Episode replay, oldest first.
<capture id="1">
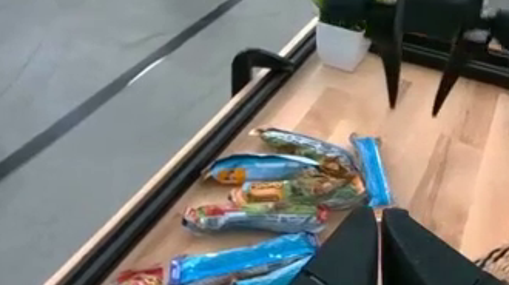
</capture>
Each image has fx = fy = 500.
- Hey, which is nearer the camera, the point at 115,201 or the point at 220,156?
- the point at 220,156
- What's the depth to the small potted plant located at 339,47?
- 2.2 ft
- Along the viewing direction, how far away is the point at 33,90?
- 7.0 ft
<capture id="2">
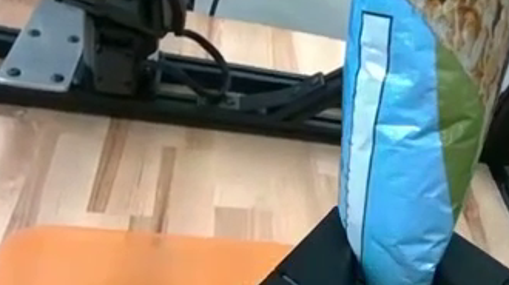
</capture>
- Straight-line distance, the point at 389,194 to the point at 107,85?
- 1.2 ft
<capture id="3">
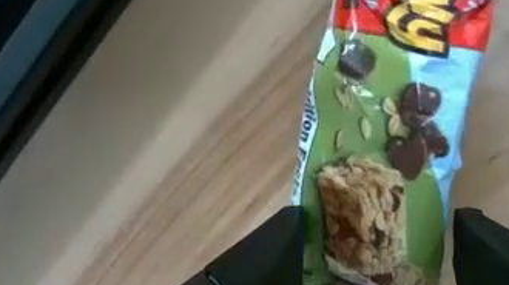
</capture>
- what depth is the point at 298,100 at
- 0.4 ft
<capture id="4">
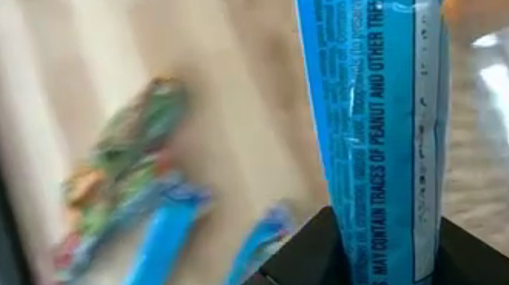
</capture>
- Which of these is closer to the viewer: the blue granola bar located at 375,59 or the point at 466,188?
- the blue granola bar located at 375,59
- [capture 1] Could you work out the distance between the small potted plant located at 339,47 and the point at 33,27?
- 7.2 ft
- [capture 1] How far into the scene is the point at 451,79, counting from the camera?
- 1.4 ft
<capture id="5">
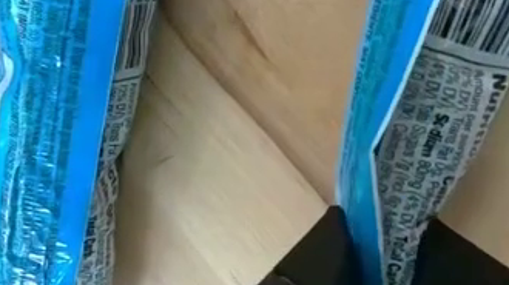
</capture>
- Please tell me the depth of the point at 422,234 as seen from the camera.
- 0.3 ft
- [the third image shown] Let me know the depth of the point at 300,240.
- 0.3 ft
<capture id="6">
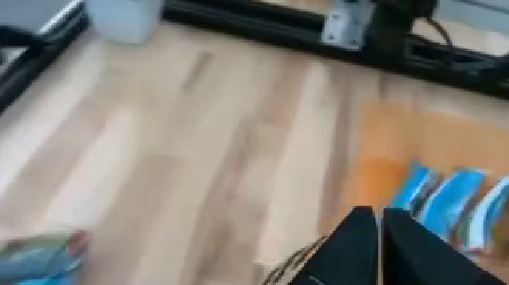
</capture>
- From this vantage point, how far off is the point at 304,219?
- 1.5 ft
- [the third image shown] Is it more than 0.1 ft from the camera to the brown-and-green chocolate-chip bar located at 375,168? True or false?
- true
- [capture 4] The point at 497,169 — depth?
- 1.0 ft
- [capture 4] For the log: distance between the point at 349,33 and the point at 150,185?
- 1.0 ft
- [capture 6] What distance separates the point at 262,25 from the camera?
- 2.1 ft
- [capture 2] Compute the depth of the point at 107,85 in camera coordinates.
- 1.3 ft
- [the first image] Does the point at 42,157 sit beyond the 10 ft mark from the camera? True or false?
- false
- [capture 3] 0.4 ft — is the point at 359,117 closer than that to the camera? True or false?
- true
